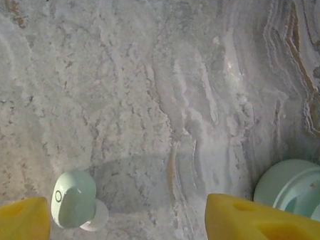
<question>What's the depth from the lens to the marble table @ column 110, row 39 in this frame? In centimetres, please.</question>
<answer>The camera is 10.1 centimetres from the marble table @ column 110, row 39.</answer>
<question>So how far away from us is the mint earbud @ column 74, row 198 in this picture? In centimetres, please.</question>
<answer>It's roughly 10.0 centimetres from the lens.</answer>
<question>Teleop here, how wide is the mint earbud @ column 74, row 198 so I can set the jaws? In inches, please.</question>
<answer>Maybe 0.8 inches.</answer>
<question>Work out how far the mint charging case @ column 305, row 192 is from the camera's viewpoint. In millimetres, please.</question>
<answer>Approximately 122 millimetres.</answer>
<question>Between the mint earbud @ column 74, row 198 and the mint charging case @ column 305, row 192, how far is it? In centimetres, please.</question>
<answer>Best guess: 10.1 centimetres.</answer>
